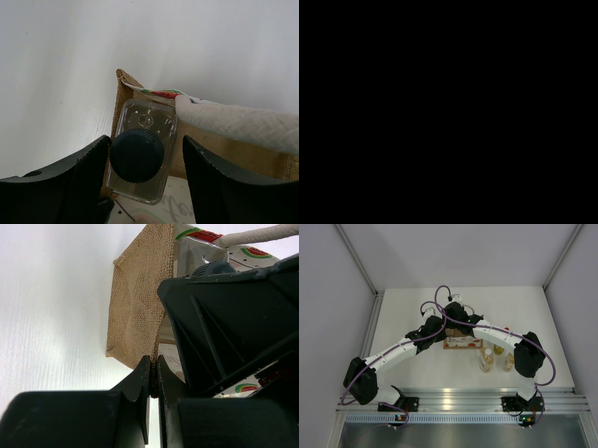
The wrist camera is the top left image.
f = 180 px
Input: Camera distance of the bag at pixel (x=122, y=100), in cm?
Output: 14.3 centimeters
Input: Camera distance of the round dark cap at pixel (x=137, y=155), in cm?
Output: 11.4 centimeters
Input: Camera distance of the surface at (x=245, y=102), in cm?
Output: 27.2 centimeters
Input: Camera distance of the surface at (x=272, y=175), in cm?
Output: 25.1 centimeters
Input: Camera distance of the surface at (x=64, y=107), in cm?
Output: 32.6 centimeters
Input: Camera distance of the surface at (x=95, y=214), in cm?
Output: 11.3 centimeters
